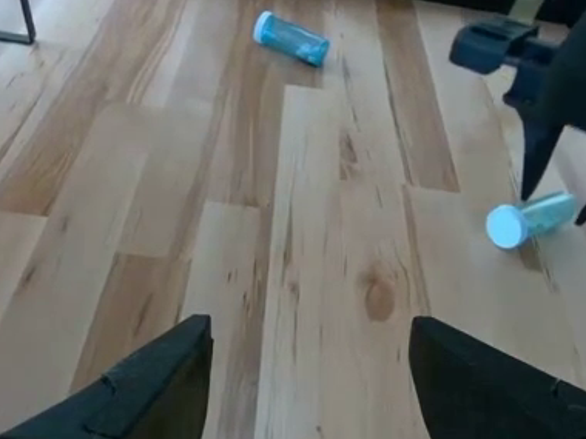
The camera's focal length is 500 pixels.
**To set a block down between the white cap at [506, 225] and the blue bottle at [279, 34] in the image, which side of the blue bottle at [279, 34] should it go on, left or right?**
Right.

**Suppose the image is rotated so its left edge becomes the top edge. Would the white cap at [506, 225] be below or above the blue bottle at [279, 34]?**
Below.

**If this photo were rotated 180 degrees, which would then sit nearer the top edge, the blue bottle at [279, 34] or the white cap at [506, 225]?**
The white cap.

